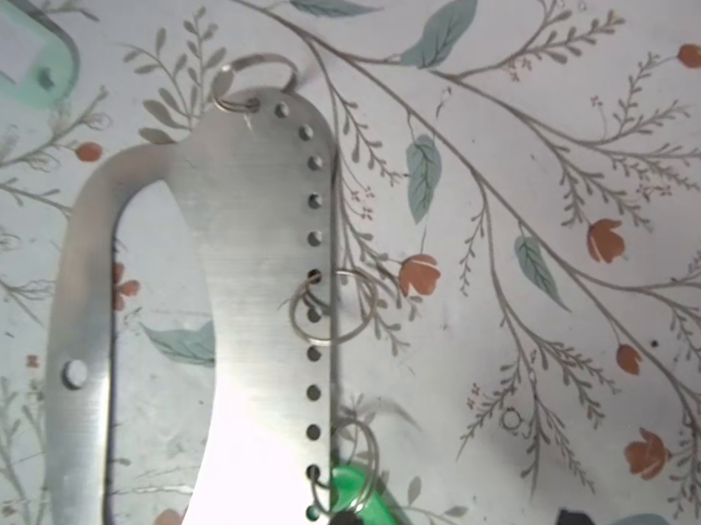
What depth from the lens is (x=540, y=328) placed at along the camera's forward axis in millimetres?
131

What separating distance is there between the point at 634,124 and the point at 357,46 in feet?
0.271

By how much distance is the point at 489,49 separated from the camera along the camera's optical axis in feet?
0.452

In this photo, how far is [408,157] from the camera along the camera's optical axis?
143 mm

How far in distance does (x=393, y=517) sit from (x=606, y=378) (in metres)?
0.069

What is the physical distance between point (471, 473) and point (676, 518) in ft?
0.186

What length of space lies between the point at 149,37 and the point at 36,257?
0.228 feet

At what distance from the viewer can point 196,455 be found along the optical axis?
0.154m

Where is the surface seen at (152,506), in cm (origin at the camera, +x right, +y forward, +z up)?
(-5.3, 15.7, -6.4)

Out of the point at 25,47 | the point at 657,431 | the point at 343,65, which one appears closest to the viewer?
the point at 657,431

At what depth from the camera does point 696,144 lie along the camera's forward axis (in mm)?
121

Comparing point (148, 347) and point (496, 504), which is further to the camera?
point (148, 347)

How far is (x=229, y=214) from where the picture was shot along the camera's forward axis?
155 mm

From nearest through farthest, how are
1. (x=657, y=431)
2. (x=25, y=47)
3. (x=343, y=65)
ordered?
1. (x=657, y=431)
2. (x=343, y=65)
3. (x=25, y=47)

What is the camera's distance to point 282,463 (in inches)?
5.81

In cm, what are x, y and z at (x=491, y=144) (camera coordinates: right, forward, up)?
(4.1, 13.6, 3.2)

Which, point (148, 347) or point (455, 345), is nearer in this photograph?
point (455, 345)

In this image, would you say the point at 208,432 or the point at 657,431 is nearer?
the point at 657,431

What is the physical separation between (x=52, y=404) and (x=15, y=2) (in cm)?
11.4

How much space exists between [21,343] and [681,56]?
0.206m

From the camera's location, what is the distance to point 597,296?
12.7cm

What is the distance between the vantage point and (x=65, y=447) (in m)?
0.165

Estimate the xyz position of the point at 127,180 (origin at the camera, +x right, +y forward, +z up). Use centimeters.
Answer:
(-6.2, 16.4, 2.3)
